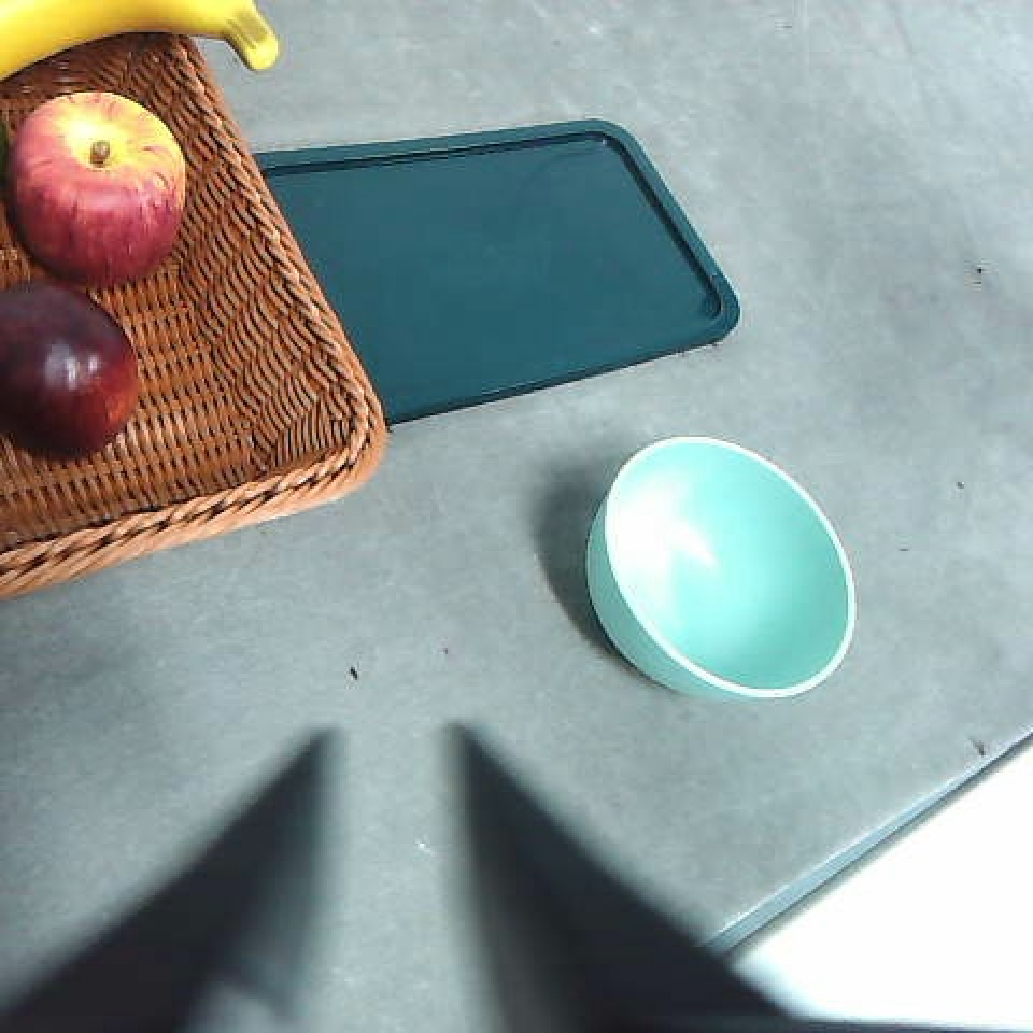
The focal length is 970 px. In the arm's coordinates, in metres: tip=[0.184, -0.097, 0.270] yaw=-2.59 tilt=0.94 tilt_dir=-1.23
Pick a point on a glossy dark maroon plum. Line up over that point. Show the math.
Glossy dark maroon plum: at (50, 366)
Spot straight below the gripper: (202, 988)
Gap right in the image ≈ -0.078 m
Gap up in the image ≈ 0.189 m
Image right, in the arm's axes = (cos(yaw), sin(yaw)) = (cos(-2.59), sin(-2.59)) = (-0.852, -0.524)
Image up, in the arm's axes = (-sin(yaw), cos(yaw)) = (0.524, -0.852)
Move = gap right × image right + gap up × image up = -0.078 × (-0.852, -0.524) + 0.189 × (0.524, -0.852) = (0.165, -0.120) m
Goal = tip + move = (0.184, -0.097) + (0.165, -0.120) = (0.349, -0.217) m
Length of the move = √(0.165² + (-0.120)²) = 0.204 m
Already lined up (within 0.02 m)? 0.204 ≥ 0.02, so no
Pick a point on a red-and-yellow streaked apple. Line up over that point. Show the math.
Red-and-yellow streaked apple: at (95, 188)
Spot straight below the gripper: (202, 988)
Gap right in the image ≈ -0.075 m
Gap up in the image ≈ 0.267 m
Image right, in the arm's axes = (cos(yaw), sin(yaw)) = (cos(-2.59), sin(-2.59)) = (-0.852, -0.524)
Image up, in the arm's axes = (-sin(yaw), cos(yaw)) = (0.524, -0.852)
Move = gap right × image right + gap up × image up = -0.075 × (-0.852, -0.524) + 0.267 × (0.524, -0.852) = (0.204, -0.188) m
Goal = tip + move = (0.184, -0.097) + (0.204, -0.188) = (0.388, -0.285) m
Length of the move = √(0.204² + (-0.188)²) = 0.277 m
Already lined up (within 0.02 m)? 0.277 ≥ 0.02, so no
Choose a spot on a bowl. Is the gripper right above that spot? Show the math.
Bowl: at (722, 569)
Spot straight below the gripper: (202, 988)
Gap right in the image ≈ 0.237 m
Gap up in the image ≈ 0.193 m
Image right, in the arm's axes = (cos(yaw), sin(yaw)) = (cos(-2.59), sin(-2.59)) = (-0.852, -0.524)
Image up, in the arm's axes = (-sin(yaw), cos(yaw)) = (0.524, -0.852)
Move = gap right × image right + gap up × image up = 0.237 × (-0.852, -0.524) + 0.193 × (0.524, -0.852) = (-0.101, -0.289) m
Goal = tip + move = (0.184, -0.097) + (-0.101, -0.289) = (0.083, -0.386) m
Length of the move = √((-0.101)² + (-0.289)²) = 0.306 m
Lined up (within 0.02 m)? 0.306 ≥ 0.02, so no
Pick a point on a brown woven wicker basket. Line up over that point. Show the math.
Brown woven wicker basket: at (298, 366)
Spot straight below the gripper: (202, 988)
Gap right in the image ≈ 0.012 m
Gap up in the image ≈ 0.225 m
Image right, in the arm's axes = (cos(yaw), sin(yaw)) = (cos(-2.59), sin(-2.59)) = (-0.852, -0.524)
Image up, in the arm's axes = (-sin(yaw), cos(yaw)) = (0.524, -0.852)
Move = gap right × image right + gap up × image up = 0.012 × (-0.852, -0.524) + 0.225 × (0.524, -0.852) = (0.108, -0.198) m
Goal = tip + move = (0.184, -0.097) + (0.108, -0.198) = (0.292, -0.295) m
Length of the move = √(0.108² + (-0.198)²) = 0.226 m
Already lined up (within 0.02 m)? 0.226 ≥ 0.02, so no
